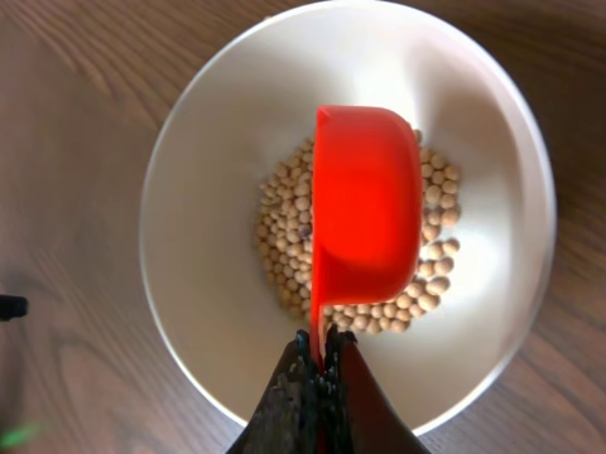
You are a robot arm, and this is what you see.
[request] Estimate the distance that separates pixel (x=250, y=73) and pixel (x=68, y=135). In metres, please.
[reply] 0.285 m
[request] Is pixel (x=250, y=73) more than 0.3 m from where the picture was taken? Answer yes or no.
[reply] no
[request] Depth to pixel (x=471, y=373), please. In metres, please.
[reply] 0.131 m
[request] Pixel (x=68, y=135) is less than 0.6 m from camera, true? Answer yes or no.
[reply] yes
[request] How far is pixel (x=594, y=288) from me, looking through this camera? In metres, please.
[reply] 0.195 m
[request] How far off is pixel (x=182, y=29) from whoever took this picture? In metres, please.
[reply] 0.332 m
